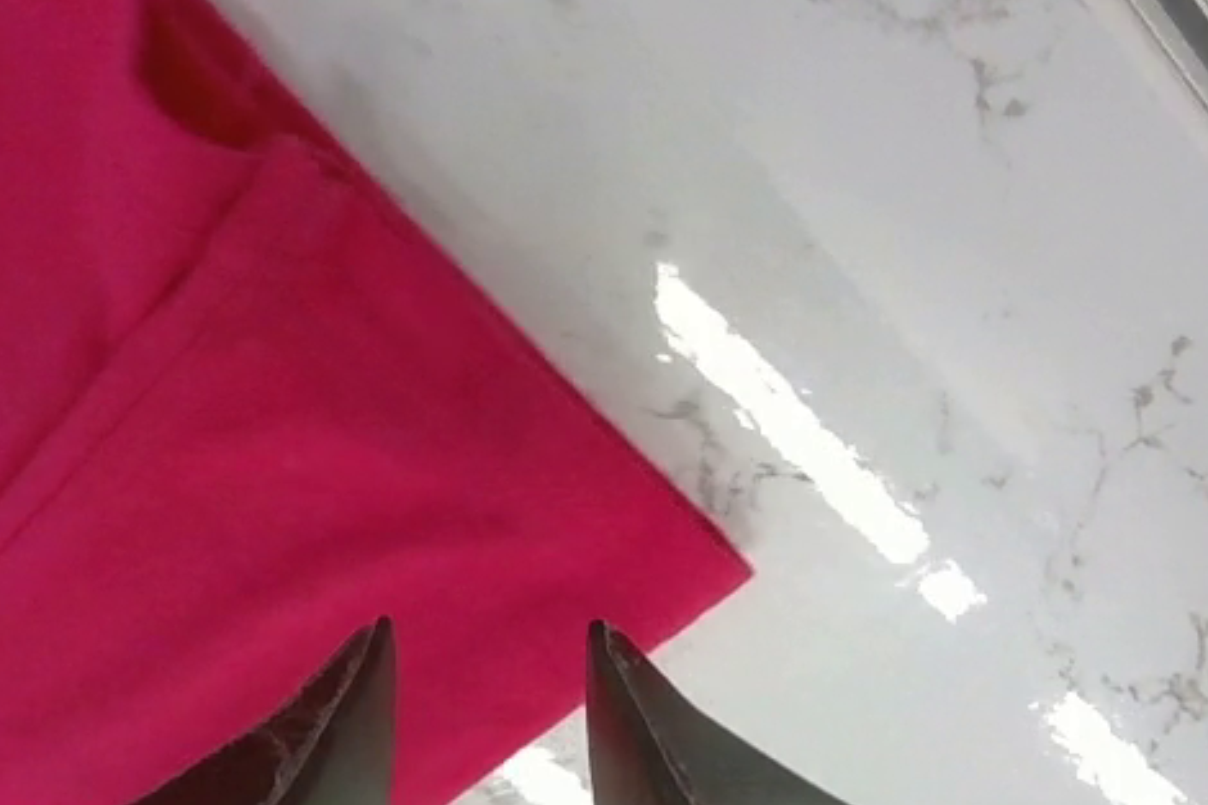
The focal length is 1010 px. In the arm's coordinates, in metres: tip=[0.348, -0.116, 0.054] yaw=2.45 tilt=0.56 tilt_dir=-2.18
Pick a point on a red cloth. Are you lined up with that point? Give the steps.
Red cloth: pixel (88, 397)
Where the gripper would land: (499, 557)
Error right in the image: about -0.075 m
Error up in the image: about 0.030 m
Image right, in the arm's axes = (cos(yaw), sin(yaw)) = (cos(2.45), sin(2.45)) = (-0.770, 0.638)
Image up, in the arm's axes = (-sin(yaw), cos(yaw)) = (-0.638, -0.770)
Move = error right * image right + error up * image up = -0.075 * (-0.770, 0.638) + 0.030 * (-0.638, -0.770) = (0.039, -0.071) m
Goal = tip + move = (0.348, -0.116) + (0.039, -0.071) = (0.387, -0.187) m
Length of the move = sqrt(0.039^2 + (-0.071)^2) = 0.081 m
Lined up (within 0.02 m)? 0.081 >= 0.02, so no
